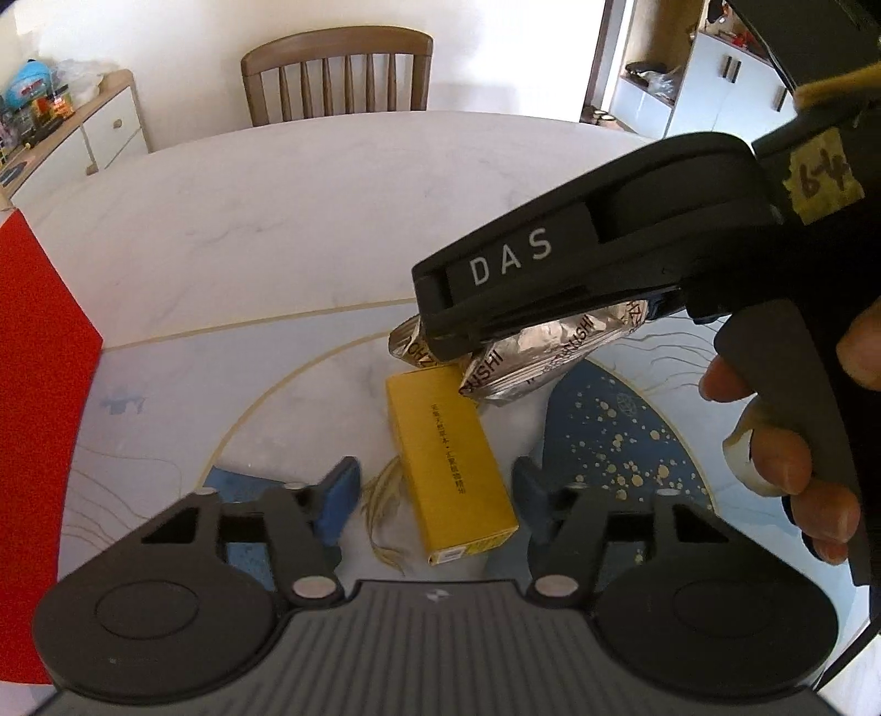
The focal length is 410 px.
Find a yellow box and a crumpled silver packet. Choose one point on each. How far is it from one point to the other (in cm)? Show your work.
Yellow box: at (452, 457), depth ≈ 14.2 cm
Crumpled silver packet: at (529, 358), depth ≈ 15.2 cm
Gap in the image plane ≈ 4.6 cm
Depth gap = 15.2 - 14.2 = 1.0 cm
Total distance = sqrt(gap in the image plane^2 + depth gap^2) = sqrt(4.6^2 + 1.0^2) = 4.7 cm
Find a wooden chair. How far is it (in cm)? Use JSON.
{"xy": [338, 44], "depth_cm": 72.1}
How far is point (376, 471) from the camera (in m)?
0.169
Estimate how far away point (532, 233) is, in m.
0.077
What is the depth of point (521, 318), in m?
0.102
